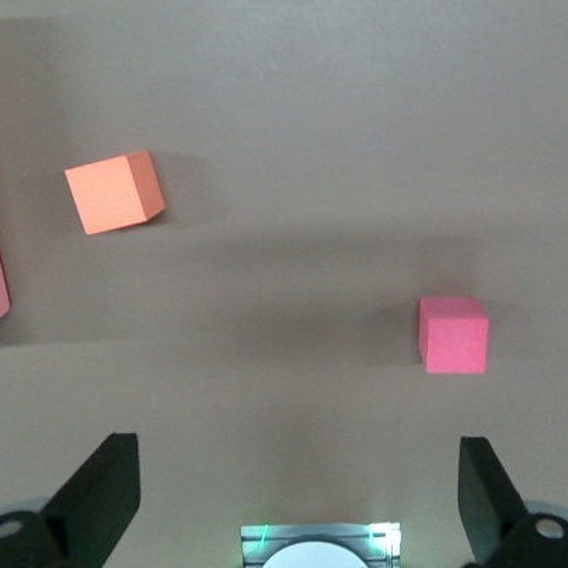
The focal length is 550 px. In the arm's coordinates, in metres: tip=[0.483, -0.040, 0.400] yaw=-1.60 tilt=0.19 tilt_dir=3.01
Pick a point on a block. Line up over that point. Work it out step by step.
Block: at (117, 194)
Going straight down, the gripper lands at: (332, 192)
Error right in the picture ≈ -0.196 m
Error up in the picture ≈ 0.013 m
Picture right, in the arm's axes = (cos(yaw), sin(yaw)) = (cos(-1.60), sin(-1.60)) = (-0.029, -1.000)
Picture up, in the arm's axes = (-sin(yaw), cos(yaw)) = (1.000, -0.029)
Move = error right × picture right + error up × picture up = -0.196 × (-0.029, -1.000) + 0.013 × (1.000, -0.029) = (0.019, 0.196) m
Goal = tip + move = (0.483, -0.040) + (0.019, 0.196) = (0.502, 0.156) m
Distance to move = √(0.019² + 0.196²) = 0.197 m
Lined up before moving (within 0.02 m)? 0.197 ≥ 0.02, so no
